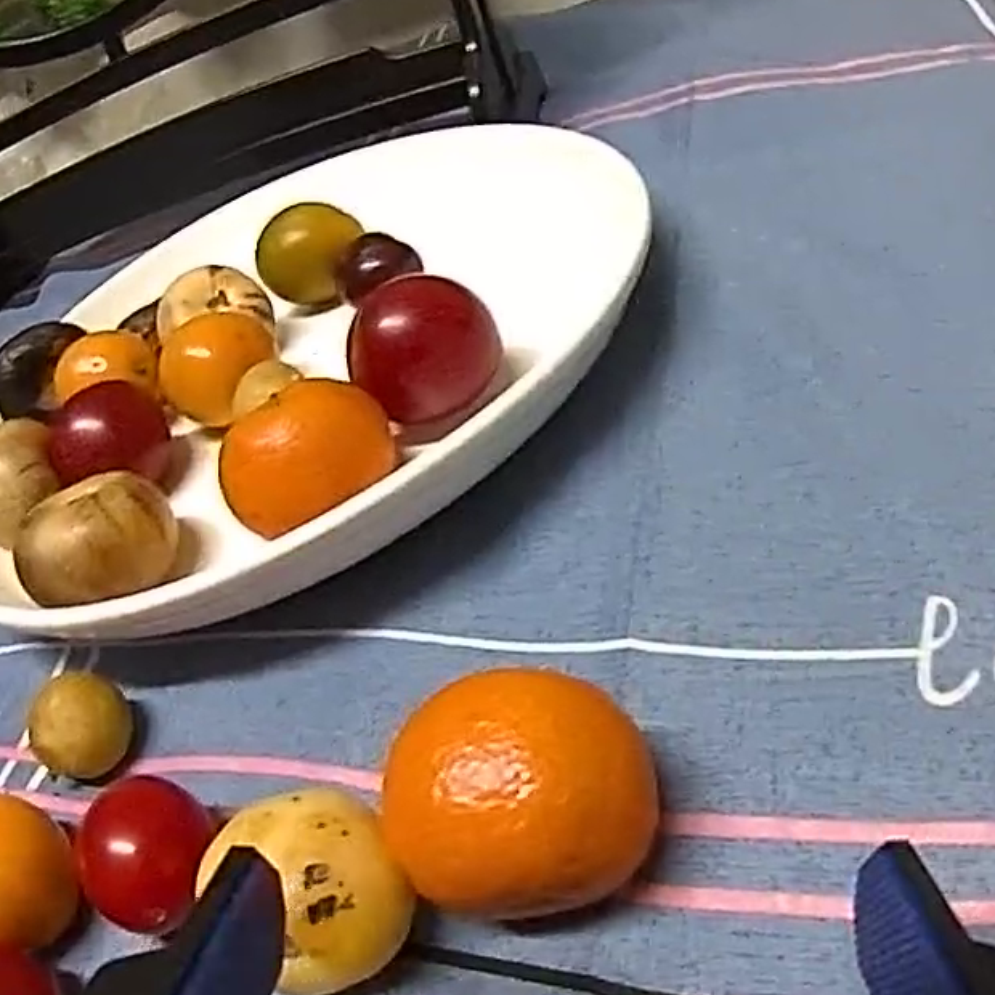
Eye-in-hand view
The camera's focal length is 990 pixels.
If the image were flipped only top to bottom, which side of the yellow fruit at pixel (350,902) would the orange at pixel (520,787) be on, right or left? Right.
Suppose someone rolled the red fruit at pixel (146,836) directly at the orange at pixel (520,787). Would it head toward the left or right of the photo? Right.
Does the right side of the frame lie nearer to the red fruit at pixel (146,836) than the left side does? No.
